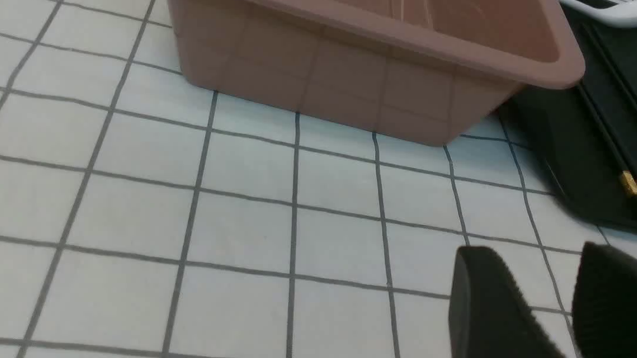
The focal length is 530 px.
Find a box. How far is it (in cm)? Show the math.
Position in the image: (365, 86)
Endpoints: (176, 40), (575, 40)
Apparent size = 575 - 176 = 399 px
True size ≈ 20.7 cm
Distance = focal length × true size / apparent size = 530 × 20.7 / 399 = 27.5 cm
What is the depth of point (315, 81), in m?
0.28
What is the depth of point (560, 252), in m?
0.30
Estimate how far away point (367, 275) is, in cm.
25.0
